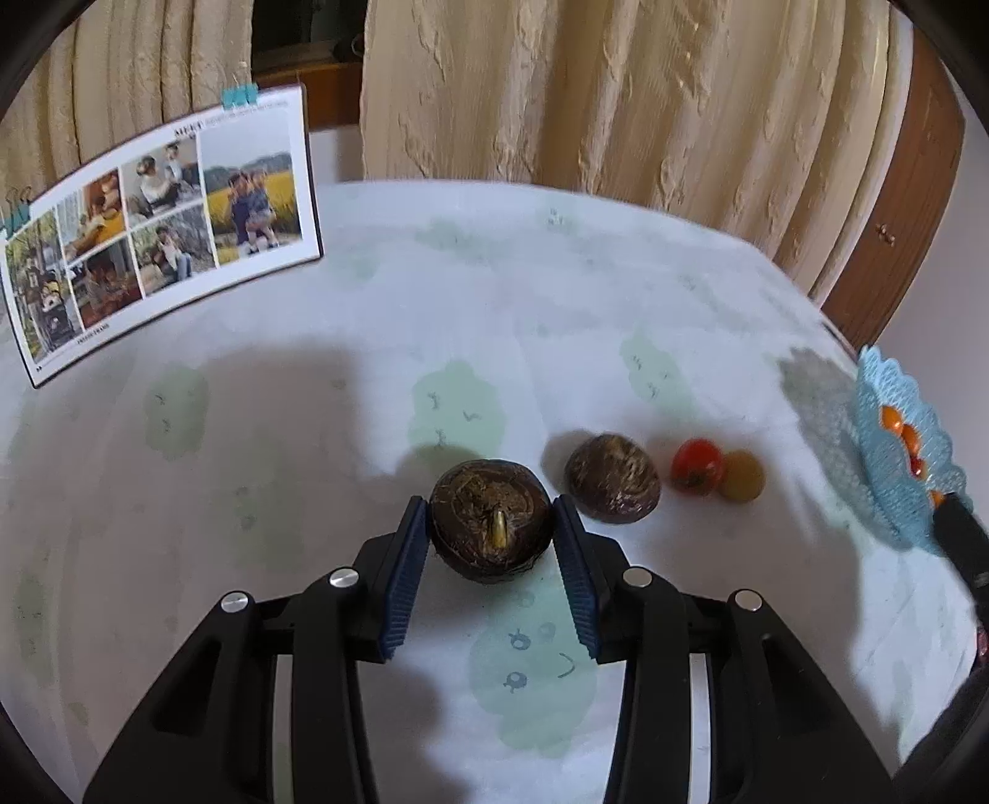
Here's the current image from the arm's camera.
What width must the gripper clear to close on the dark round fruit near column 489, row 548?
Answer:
3.6 centimeters
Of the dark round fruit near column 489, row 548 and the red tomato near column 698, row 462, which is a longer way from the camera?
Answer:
the red tomato
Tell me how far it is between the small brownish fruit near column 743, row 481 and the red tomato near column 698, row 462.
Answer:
2.7 centimeters
